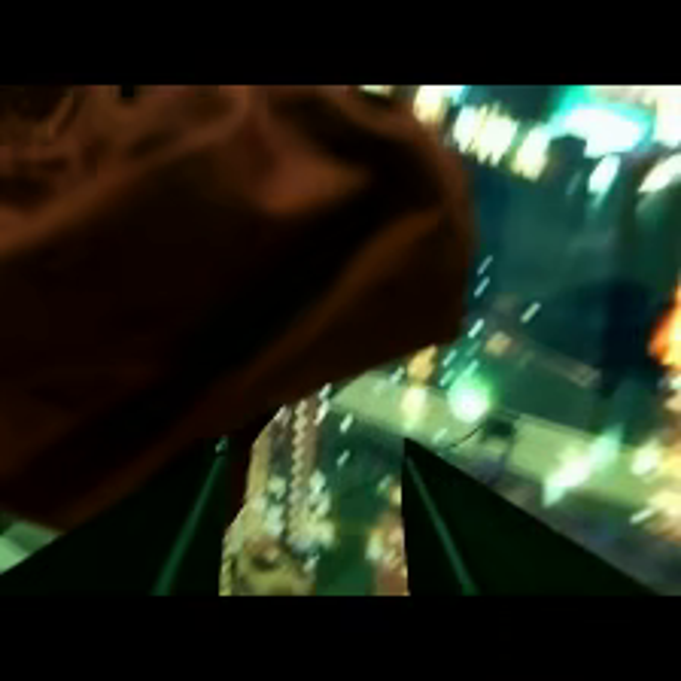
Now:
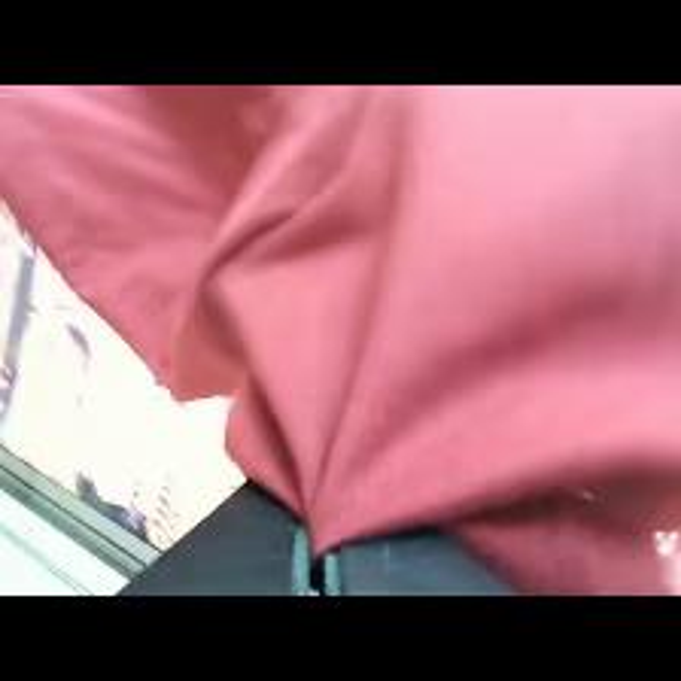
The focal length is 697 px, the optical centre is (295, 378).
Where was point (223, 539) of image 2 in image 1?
on the gripper
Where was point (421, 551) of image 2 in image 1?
on the gripper
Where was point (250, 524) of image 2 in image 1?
on the gripper
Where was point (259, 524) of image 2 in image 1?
on the gripper
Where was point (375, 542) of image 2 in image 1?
on the gripper
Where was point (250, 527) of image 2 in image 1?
on the gripper
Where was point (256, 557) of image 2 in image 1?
on the gripper
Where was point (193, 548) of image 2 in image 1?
on the gripper
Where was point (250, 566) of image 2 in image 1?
on the gripper
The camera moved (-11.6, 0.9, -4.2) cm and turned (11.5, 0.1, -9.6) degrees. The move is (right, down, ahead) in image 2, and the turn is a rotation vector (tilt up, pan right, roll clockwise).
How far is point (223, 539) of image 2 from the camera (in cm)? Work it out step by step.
Same point in image 1: it moves with the camera, so can't triangulate
Depth by eye ≈ 11.0 cm
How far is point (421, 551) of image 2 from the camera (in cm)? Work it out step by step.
Same point in image 1: it moves with the camera, so can't triangulate
Depth by eye ≈ 10.4 cm
